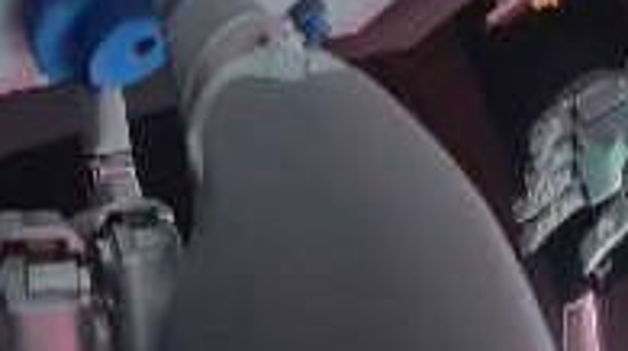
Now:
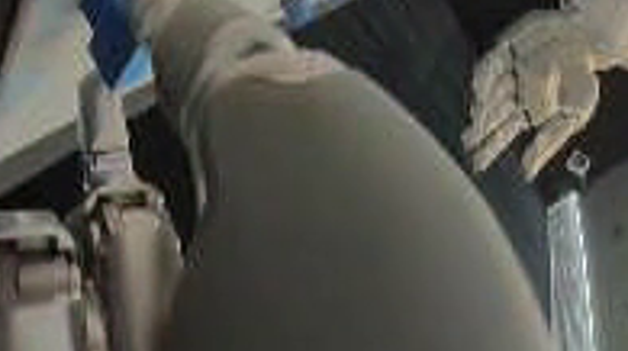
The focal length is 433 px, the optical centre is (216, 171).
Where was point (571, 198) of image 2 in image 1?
[588, 298]
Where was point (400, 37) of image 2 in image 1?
[430, 109]
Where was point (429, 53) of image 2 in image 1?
[458, 130]
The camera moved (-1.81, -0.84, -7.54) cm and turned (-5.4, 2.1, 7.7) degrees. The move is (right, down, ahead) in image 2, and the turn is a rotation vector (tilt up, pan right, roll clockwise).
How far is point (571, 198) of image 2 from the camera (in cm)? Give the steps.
In image 1: (588, 298)
Lens distortion: too large to triangulate
Depth by eye ≈ 223.1 cm
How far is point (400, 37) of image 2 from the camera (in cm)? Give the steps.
In image 1: (430, 109)
Lens distortion: too large to triangulate
Depth by eye ≈ 162.1 cm
